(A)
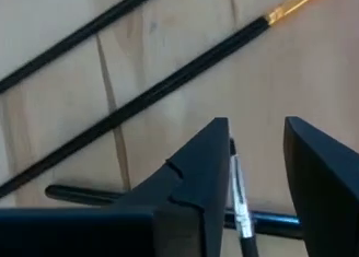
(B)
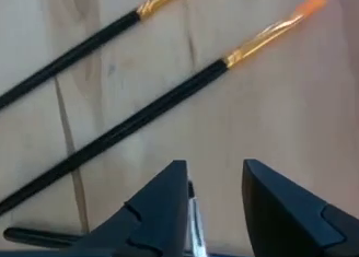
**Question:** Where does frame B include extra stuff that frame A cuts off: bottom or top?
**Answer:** top

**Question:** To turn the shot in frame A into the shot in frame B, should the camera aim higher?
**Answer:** yes

